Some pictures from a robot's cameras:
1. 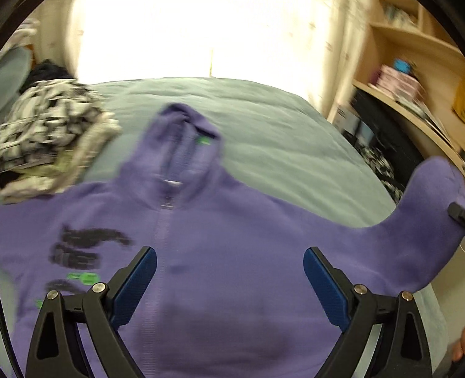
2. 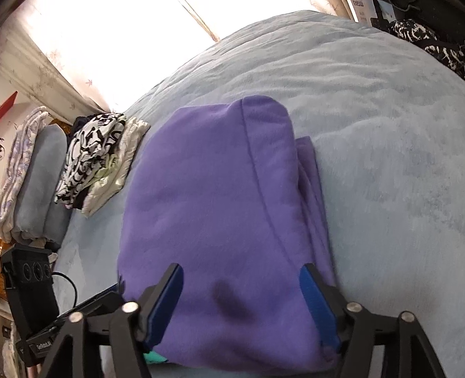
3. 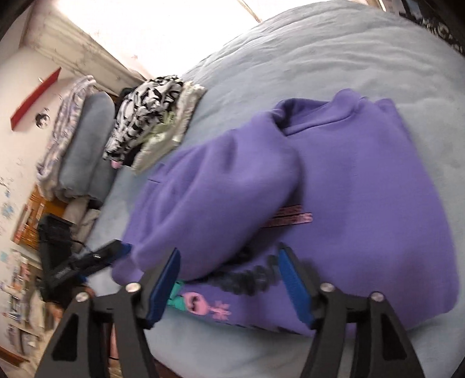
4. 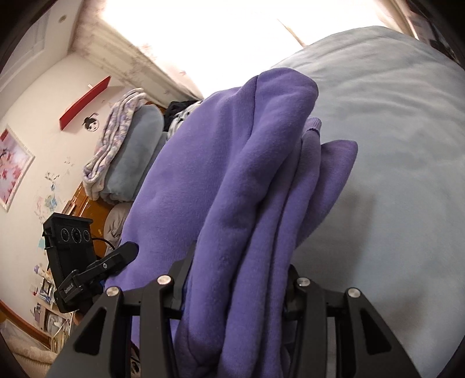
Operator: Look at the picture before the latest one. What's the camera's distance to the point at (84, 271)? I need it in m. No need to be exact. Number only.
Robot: 0.23
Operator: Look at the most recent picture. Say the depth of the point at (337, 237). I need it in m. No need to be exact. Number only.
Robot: 0.20
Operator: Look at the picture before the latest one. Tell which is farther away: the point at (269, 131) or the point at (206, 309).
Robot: point at (269, 131)
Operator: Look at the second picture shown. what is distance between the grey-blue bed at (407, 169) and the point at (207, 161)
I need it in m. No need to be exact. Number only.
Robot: 0.20
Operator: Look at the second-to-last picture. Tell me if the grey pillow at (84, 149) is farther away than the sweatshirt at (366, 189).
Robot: yep
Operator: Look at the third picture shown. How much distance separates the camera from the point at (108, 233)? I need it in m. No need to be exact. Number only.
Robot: 0.54
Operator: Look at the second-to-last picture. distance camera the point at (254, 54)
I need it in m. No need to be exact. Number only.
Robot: 0.51
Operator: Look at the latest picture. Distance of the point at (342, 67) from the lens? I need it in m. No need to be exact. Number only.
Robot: 0.37
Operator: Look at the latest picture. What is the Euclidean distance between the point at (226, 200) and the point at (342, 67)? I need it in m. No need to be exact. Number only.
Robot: 0.63
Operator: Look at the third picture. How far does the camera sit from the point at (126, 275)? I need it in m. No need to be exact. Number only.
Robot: 0.27
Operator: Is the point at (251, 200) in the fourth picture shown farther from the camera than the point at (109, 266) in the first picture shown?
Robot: nope
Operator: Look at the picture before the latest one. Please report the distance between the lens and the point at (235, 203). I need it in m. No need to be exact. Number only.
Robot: 0.16
